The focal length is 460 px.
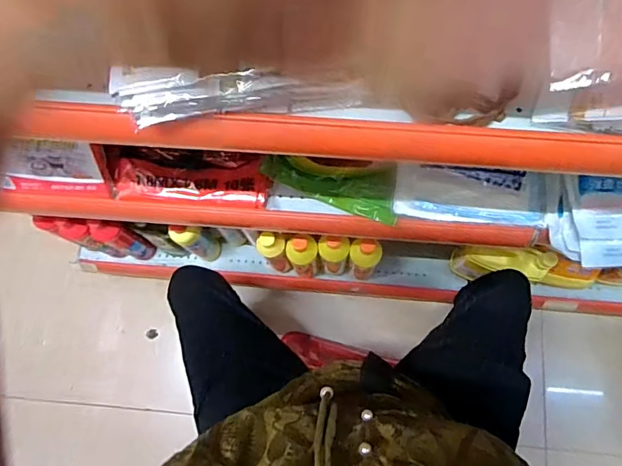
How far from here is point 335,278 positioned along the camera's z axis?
1048 millimetres

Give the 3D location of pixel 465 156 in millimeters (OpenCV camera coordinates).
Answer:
(158, -79, 473)

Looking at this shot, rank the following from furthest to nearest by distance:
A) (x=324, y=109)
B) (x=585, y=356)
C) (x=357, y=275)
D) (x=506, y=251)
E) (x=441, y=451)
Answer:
1. (x=585, y=356)
2. (x=357, y=275)
3. (x=506, y=251)
4. (x=324, y=109)
5. (x=441, y=451)

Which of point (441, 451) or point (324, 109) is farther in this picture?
point (324, 109)

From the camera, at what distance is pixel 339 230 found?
75.9 centimetres

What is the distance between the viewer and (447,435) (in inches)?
11.45

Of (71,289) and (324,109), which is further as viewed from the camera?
(71,289)

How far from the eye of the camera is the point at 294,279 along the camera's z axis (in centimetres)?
104.2

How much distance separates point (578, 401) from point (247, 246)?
85.7 cm

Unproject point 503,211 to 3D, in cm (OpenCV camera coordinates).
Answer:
(28.3, -3.1, 67.9)

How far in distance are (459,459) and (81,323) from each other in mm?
1075

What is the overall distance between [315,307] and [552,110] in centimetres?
90.3

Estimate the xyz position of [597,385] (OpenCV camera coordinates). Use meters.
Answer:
(0.702, 0.374, 1.129)

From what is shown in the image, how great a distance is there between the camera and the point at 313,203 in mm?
740

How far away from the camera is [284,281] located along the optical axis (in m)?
1.038

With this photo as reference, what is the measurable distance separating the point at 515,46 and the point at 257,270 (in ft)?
2.485

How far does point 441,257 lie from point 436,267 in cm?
2.5

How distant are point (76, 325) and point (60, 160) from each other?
57.9cm

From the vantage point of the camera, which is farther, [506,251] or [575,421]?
[575,421]

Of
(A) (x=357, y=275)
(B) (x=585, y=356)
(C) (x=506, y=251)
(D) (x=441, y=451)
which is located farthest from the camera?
(B) (x=585, y=356)

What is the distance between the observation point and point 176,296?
30.68 inches

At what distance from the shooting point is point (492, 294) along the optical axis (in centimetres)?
71.7

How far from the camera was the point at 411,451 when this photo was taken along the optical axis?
0.915ft
